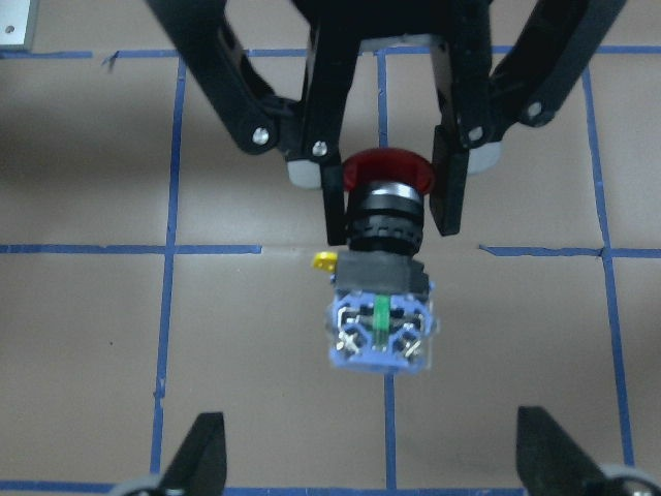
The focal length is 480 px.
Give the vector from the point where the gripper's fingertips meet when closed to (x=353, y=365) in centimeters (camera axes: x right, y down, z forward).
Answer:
(-0.3, -0.9, 4.4)

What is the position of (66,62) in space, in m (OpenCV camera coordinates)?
(-0.328, -0.222, 0.578)

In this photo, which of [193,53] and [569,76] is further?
[569,76]

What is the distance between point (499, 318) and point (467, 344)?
44 millimetres

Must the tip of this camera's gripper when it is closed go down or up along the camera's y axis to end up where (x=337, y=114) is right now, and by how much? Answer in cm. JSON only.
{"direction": "up", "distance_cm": 10.6}

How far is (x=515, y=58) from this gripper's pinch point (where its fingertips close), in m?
0.14

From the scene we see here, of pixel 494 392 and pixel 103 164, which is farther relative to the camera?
pixel 103 164

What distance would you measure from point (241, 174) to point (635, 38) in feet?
1.62

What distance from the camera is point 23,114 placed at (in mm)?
565

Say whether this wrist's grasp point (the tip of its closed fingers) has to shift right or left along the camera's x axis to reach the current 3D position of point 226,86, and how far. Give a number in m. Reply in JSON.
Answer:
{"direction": "left", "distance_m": 0.047}

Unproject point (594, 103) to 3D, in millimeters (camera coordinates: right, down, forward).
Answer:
(298, -163, 549)

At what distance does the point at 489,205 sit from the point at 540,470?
427 millimetres

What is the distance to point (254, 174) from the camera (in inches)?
21.37

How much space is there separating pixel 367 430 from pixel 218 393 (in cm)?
15.8

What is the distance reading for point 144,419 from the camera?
49.1 centimetres

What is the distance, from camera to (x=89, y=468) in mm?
482

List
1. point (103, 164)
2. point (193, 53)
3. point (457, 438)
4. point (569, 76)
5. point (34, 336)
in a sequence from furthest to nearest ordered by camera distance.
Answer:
point (103, 164) > point (34, 336) > point (457, 438) > point (569, 76) > point (193, 53)

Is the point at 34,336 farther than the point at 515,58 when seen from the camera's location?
Yes

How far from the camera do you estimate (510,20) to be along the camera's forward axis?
574 millimetres

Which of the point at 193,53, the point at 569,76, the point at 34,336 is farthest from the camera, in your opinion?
the point at 34,336

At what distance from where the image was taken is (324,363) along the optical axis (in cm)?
49.8

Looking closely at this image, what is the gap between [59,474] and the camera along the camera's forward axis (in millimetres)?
482

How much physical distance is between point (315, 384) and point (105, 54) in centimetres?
46.5

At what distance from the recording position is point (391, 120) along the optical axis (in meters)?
0.55

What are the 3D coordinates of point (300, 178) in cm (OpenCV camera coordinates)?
(-1.5, -2.7, 19.6)

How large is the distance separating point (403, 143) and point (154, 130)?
0.29 metres

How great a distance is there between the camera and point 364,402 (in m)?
0.49
